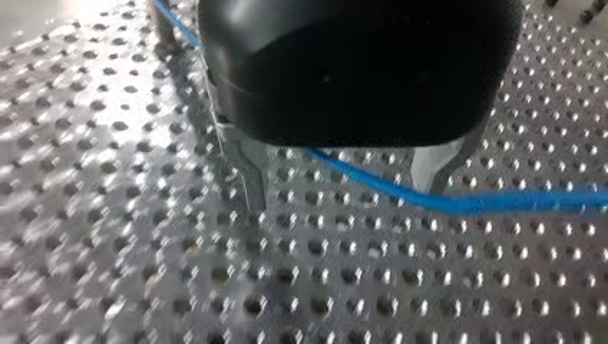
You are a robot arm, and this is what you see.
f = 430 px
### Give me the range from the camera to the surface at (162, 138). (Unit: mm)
229 millimeters

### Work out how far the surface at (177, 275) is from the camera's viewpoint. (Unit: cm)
18.6 centimeters

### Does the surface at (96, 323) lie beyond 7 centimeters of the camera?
yes

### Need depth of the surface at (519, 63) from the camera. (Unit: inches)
12.0 inches

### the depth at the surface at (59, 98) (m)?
0.237 meters

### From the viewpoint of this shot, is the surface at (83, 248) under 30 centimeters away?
yes

